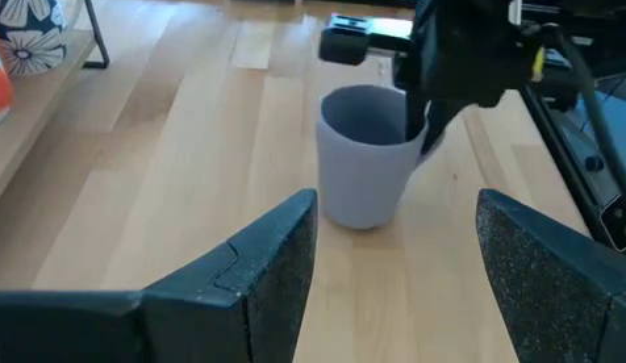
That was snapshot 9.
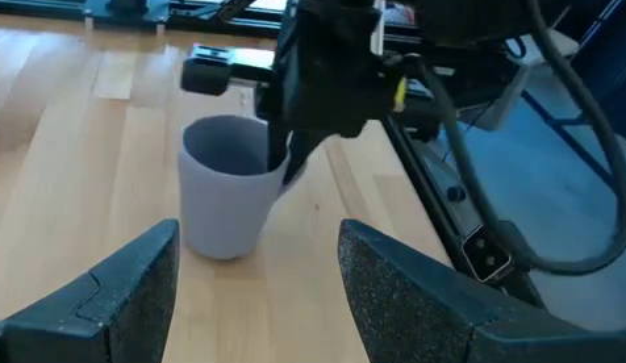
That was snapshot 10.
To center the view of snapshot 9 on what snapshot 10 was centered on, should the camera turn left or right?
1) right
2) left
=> 1)
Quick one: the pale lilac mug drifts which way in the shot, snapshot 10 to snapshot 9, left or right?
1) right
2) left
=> 1)
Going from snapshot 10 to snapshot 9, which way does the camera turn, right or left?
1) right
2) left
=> 2)
